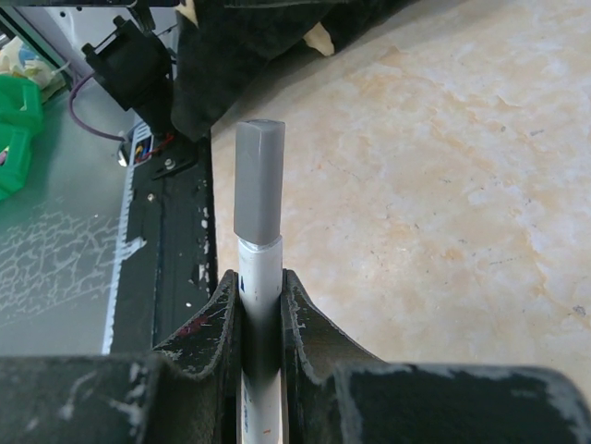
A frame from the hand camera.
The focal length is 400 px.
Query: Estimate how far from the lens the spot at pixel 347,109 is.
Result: approximately 0.447 m
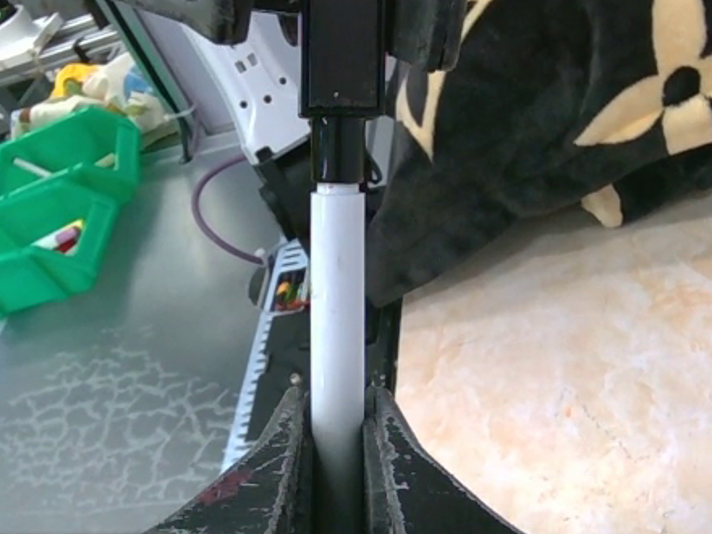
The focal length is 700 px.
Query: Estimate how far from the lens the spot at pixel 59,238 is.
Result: approximately 0.818 m
